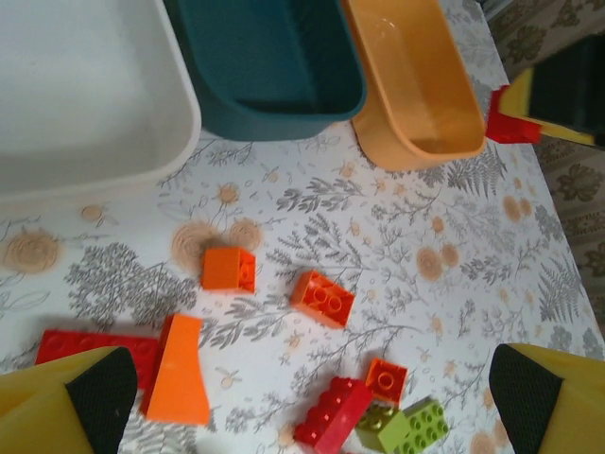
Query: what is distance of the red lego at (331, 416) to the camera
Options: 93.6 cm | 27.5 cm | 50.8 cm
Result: 27.5 cm
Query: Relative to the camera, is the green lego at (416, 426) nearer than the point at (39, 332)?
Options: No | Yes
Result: No
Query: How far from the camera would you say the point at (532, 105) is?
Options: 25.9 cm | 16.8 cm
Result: 25.9 cm
